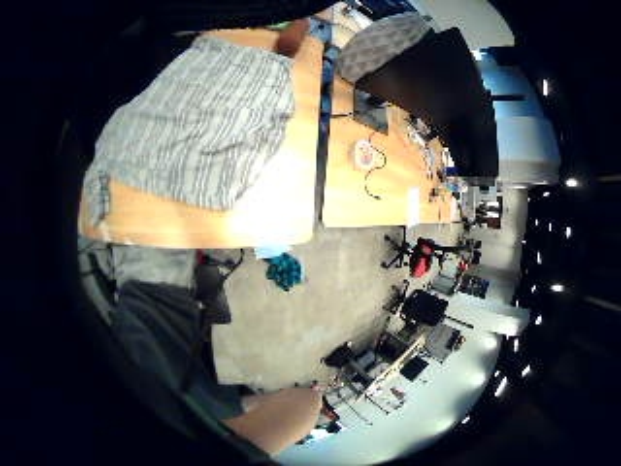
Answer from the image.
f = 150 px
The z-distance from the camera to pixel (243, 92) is 29.8 centimetres.
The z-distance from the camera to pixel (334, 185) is 51.6 centimetres.
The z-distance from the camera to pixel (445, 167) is 98.6 centimetres.
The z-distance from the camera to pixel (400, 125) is 72.3 centimetres.
